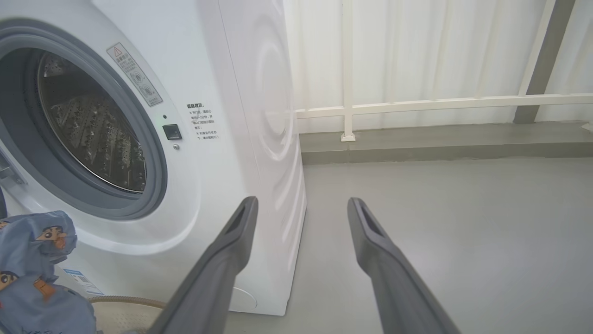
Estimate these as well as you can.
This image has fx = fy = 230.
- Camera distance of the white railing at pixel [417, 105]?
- Looks like 1074 mm.
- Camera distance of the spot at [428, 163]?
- Looks like 1037 mm.
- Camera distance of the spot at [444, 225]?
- Looks like 707 mm.
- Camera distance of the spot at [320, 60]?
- Looks like 1055 mm.
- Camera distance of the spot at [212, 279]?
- Looks like 66 mm.
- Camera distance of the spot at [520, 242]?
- Looks like 613 mm.
